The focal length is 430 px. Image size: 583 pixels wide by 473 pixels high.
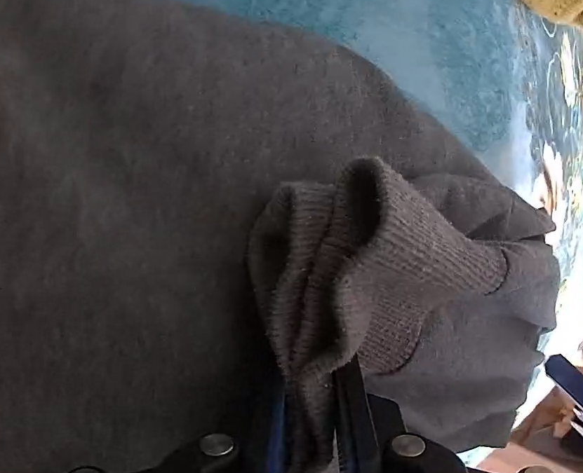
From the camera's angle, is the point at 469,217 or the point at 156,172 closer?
the point at 156,172

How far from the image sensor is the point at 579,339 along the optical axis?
72.1 centimetres

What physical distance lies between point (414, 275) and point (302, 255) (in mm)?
34

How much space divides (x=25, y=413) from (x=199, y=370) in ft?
0.176

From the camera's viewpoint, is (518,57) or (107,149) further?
(518,57)

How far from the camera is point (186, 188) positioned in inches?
4.53

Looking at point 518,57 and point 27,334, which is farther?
point 518,57

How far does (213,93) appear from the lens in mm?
115

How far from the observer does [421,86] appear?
0.195 m

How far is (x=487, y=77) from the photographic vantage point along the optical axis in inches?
9.49

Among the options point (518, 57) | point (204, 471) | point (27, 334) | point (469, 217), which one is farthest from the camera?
point (518, 57)

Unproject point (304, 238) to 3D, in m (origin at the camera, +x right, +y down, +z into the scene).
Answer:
(0.003, 0.001, 0.115)

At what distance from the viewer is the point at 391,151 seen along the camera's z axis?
0.161m

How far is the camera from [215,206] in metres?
0.121

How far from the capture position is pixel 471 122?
23.3 centimetres

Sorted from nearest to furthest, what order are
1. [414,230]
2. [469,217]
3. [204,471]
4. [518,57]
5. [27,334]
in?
1. [204,471]
2. [27,334]
3. [414,230]
4. [469,217]
5. [518,57]

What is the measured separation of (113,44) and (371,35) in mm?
112

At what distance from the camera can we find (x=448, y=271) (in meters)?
0.128

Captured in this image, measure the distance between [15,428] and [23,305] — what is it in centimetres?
3.5

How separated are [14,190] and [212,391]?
82mm

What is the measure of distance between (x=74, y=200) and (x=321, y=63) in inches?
3.58

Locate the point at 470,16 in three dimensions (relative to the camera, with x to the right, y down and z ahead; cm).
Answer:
(10.7, -13.3, 21.9)

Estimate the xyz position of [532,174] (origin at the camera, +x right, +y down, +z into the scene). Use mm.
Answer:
(205, -53, 324)
